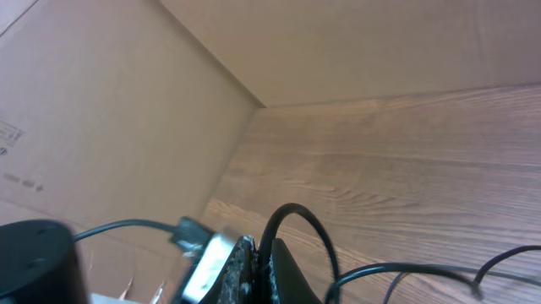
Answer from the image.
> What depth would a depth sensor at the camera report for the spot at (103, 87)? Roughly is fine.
74 cm
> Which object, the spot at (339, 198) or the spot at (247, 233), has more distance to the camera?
the spot at (247, 233)
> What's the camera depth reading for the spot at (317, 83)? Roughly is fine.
76 cm
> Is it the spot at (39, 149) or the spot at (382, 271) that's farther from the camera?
the spot at (39, 149)
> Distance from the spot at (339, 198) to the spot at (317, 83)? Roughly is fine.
33 cm
